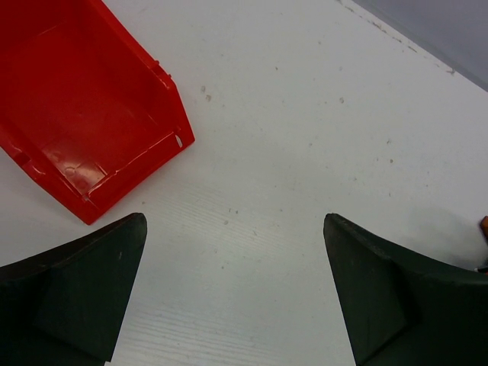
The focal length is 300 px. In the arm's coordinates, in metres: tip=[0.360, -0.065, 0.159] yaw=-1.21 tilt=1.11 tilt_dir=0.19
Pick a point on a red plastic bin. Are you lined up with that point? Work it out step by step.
Red plastic bin: at (94, 118)
Where the gripper would land if lowered vertically: (184, 245)
Offset right in the image ≈ -0.094 m
Offset up in the image ≈ 0.118 m
Image right, in the arm's axes = (cos(yaw), sin(yaw)) = (cos(-1.21), sin(-1.21)) = (0.353, -0.936)
Image up, in the arm's axes = (-sin(yaw), cos(yaw)) = (0.936, 0.353)
Move = offset right × image right + offset up × image up = -0.094 × (0.353, -0.936) + 0.118 × (0.936, 0.353) = (0.077, 0.130) m
Target = tip + move = (0.360, -0.065) + (0.077, 0.130) = (0.437, 0.065) m
Distance to move = √(0.077² + 0.130²) = 0.151 m
Lined up (within 0.02 m)? 0.151 ≥ 0.02, so no
